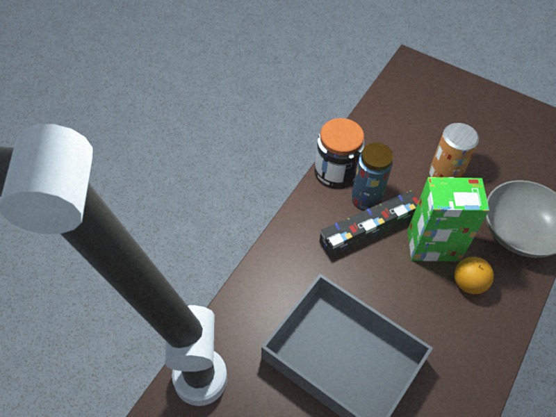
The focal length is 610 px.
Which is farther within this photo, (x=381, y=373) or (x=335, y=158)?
(x=335, y=158)

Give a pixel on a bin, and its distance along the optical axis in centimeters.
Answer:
(345,352), 101.0 centimeters

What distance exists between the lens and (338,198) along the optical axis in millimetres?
1187

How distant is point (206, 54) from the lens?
253.1 centimetres

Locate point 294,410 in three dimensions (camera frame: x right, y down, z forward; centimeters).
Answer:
(2.6, 32.0, 95.8)

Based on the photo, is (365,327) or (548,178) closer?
(365,327)

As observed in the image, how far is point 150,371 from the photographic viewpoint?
5.844 feet

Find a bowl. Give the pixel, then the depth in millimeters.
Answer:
[523,217], 1166 millimeters

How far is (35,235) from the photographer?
2.03 m

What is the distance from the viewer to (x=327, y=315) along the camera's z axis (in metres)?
1.05

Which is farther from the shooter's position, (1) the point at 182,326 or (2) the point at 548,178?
(2) the point at 548,178

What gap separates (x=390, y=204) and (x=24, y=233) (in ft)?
4.58

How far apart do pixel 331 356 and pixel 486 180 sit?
49.7cm

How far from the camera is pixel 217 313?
104.7 cm

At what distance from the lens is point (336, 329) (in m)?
1.03

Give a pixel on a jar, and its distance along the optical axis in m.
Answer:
(372, 175), 1.076 m

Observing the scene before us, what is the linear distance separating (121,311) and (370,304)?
1057mm

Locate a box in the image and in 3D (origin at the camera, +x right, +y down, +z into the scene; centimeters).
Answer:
[368, 224], at (16.5, 2.8, 110.2)

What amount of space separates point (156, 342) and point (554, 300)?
1.26 metres

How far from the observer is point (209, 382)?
93.9cm

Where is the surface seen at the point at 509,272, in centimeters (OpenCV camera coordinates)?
(42.3, 11.7, 110.4)
